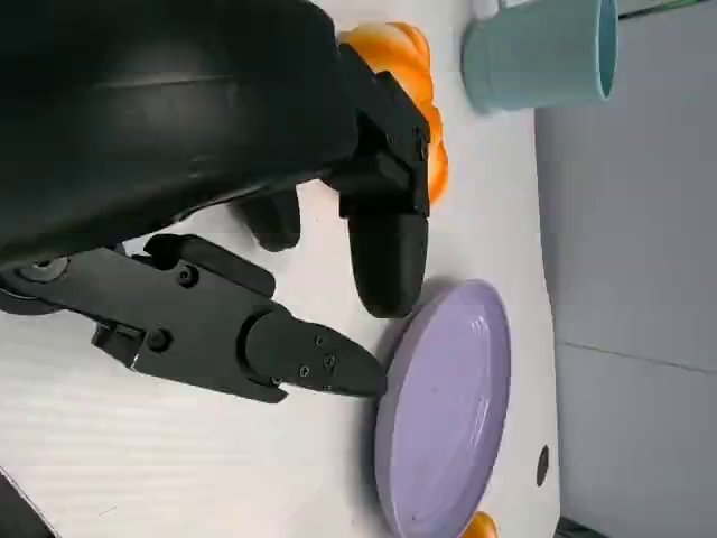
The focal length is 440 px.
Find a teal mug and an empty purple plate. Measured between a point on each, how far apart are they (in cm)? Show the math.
Teal mug: pixel (543, 50), depth ≈ 27.1 cm
Empty purple plate: pixel (448, 416), depth ≈ 34.5 cm
Gap in the image plane ≈ 25.5 cm
Depth gap = 34.5 - 27.1 = 7.4 cm
Total distance = √(gap in the image plane² + depth gap²) = √(25.5² + 7.4²) = 26.6 cm
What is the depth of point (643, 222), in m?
0.46
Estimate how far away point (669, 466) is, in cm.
56.0
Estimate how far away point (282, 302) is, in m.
0.21
